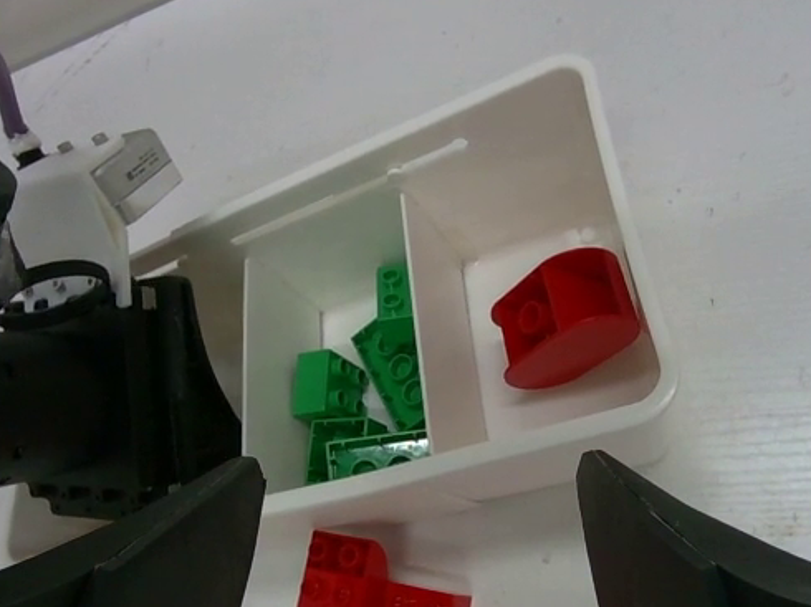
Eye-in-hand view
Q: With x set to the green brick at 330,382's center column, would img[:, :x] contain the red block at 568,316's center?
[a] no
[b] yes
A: [a]
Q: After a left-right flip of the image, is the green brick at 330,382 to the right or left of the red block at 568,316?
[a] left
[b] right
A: [b]
